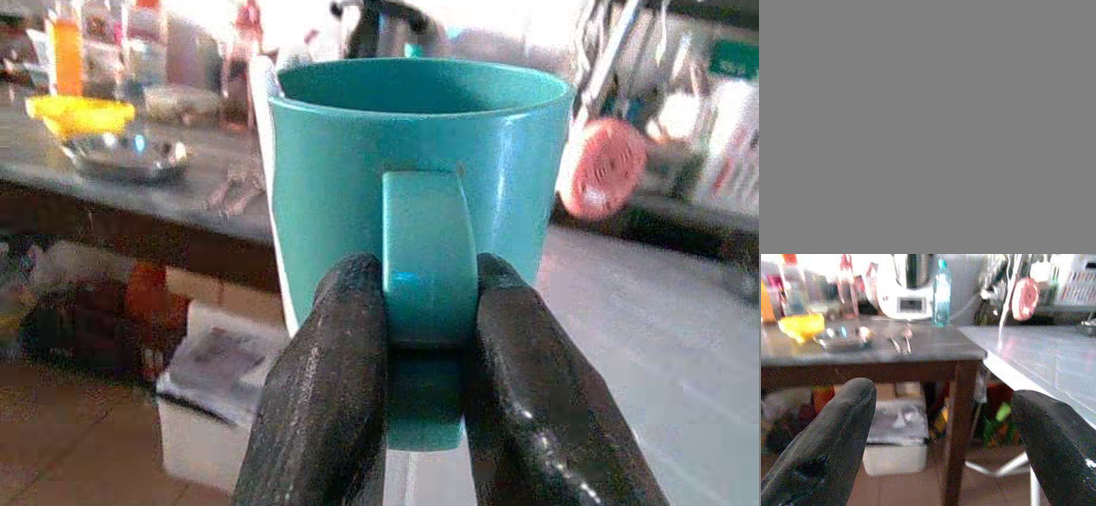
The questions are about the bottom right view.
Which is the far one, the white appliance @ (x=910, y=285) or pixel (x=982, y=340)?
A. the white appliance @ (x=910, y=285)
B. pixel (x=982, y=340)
A
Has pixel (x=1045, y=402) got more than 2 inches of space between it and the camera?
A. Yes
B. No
A
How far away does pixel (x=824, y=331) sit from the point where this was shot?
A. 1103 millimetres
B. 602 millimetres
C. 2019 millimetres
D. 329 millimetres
B
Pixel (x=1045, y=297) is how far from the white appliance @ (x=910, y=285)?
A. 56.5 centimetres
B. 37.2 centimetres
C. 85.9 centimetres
A
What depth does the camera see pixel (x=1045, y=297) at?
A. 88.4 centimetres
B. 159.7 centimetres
A
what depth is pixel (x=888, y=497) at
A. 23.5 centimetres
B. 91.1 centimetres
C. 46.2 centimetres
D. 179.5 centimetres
B
